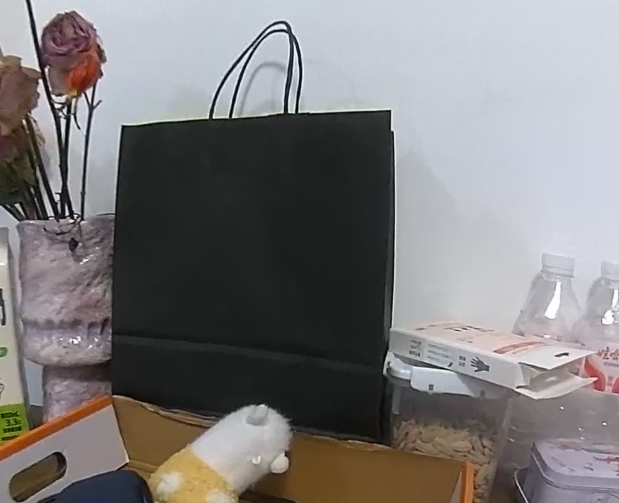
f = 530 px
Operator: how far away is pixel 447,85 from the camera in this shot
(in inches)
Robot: 19.8 in
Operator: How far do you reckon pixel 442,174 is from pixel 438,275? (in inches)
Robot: 3.9 in
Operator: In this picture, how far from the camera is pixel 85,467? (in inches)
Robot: 15.7 in
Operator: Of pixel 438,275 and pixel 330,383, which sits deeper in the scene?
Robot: pixel 438,275
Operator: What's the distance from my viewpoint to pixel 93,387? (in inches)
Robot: 19.4 in
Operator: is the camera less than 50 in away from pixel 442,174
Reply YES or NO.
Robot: YES
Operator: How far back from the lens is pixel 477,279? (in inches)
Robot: 19.9 in
